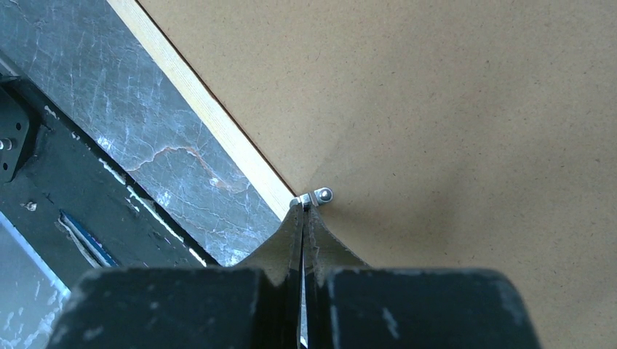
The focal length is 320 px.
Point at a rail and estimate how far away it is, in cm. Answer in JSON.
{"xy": [196, 102], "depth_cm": 17.7}
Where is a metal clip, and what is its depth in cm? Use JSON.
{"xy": [318, 195], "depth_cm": 16.4}
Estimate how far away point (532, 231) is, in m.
0.137
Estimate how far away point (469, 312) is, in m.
0.031
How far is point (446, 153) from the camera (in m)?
0.144
